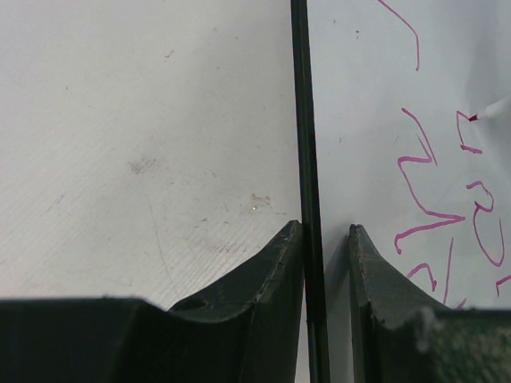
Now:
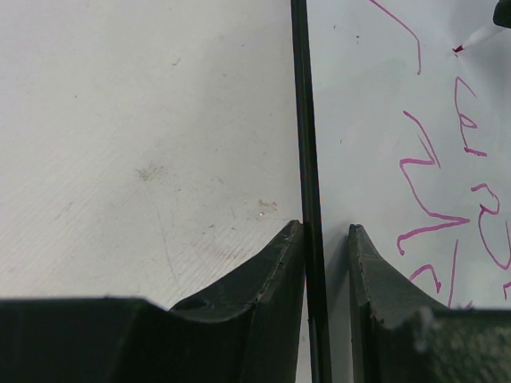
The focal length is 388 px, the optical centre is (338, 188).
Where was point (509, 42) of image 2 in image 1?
[503, 38]
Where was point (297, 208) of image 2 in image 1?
[294, 205]
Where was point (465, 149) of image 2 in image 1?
[462, 147]
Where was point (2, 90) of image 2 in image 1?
out of view
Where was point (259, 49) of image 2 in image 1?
[253, 42]
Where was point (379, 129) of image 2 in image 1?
[370, 123]
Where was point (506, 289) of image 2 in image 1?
[498, 286]
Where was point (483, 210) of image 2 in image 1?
[478, 207]
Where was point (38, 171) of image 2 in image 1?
[29, 164]
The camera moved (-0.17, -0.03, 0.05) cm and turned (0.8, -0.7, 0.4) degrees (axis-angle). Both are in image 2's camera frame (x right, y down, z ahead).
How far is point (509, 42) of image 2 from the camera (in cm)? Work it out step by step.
Same point in image 1: (503, 38)
Lens distortion: small
With the camera's turn undone = (503, 38) rotated by (-0.8, 0.7, -0.4) degrees = (507, 42)
Shift in x = 507 - 509 = -2 px, too small to triangulate
Depth by eye ~ 32.8 cm
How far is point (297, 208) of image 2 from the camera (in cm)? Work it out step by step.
Same point in image 1: (294, 205)
Lens distortion: small
With the camera's turn undone = (294, 205) rotated by (-0.8, 0.7, -0.4) degrees = (299, 211)
Shift in y = 211 - 208 = 3 px, too small to triangulate
Depth by eye ~ 33.1 cm
